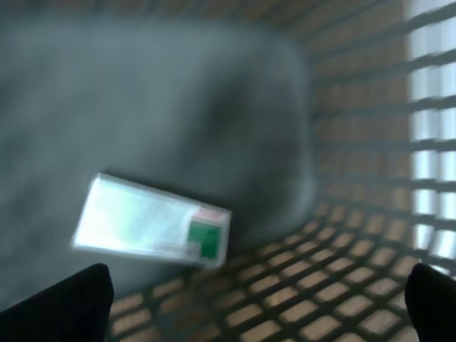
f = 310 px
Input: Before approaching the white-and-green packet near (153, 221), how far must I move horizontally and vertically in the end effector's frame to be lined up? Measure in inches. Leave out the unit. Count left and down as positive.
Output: [+3.4, +3.2]
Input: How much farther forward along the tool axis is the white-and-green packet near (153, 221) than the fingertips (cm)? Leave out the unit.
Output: 14.3
